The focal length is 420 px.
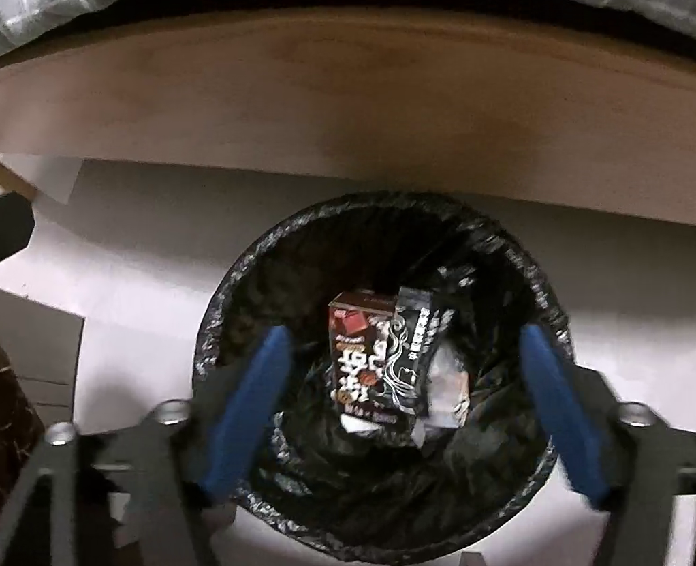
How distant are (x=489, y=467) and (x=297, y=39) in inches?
13.36

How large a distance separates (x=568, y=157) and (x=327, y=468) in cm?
32.8

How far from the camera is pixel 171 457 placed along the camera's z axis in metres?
0.07

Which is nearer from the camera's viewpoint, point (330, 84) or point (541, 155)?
point (330, 84)

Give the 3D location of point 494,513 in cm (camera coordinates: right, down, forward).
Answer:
(9.5, 16.8, 25.4)

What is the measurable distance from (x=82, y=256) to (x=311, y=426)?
0.56 meters

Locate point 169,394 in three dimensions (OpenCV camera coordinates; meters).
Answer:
(-0.277, 0.176, 0.593)

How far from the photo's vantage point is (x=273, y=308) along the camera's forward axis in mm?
380

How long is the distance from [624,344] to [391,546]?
1.406ft

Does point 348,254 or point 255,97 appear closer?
point 255,97

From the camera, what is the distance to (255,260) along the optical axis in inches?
12.89

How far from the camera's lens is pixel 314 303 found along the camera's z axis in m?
0.43

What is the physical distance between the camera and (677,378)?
1.507 ft

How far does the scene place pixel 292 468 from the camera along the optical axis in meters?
0.33

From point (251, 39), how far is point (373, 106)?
0.08 meters

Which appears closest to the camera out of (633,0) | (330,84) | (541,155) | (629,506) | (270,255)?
(629,506)

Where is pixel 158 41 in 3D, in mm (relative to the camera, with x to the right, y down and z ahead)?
(-116, -132, 196)

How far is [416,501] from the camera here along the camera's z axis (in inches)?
12.85

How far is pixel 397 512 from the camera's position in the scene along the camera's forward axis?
1.020 ft

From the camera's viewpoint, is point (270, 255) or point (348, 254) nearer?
point (270, 255)

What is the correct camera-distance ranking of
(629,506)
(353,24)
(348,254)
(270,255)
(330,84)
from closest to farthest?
(629,506), (353,24), (330,84), (270,255), (348,254)

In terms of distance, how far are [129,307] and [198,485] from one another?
657 millimetres

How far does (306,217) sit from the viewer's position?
1.069ft
